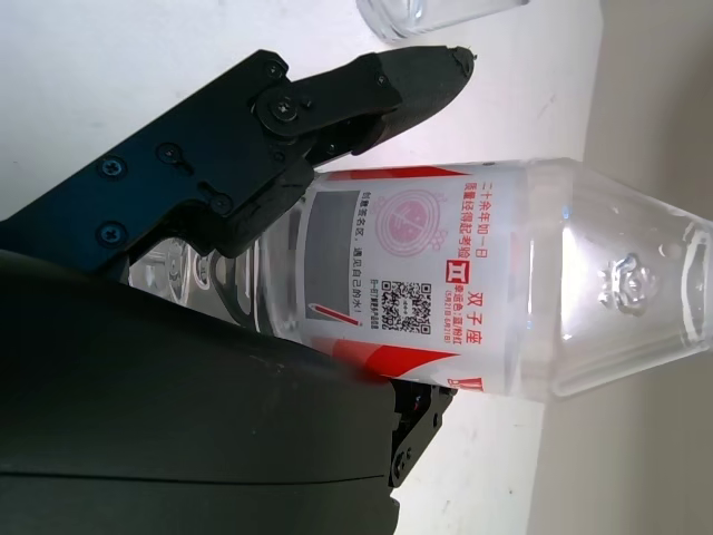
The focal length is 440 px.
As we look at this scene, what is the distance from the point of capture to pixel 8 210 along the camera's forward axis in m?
0.130
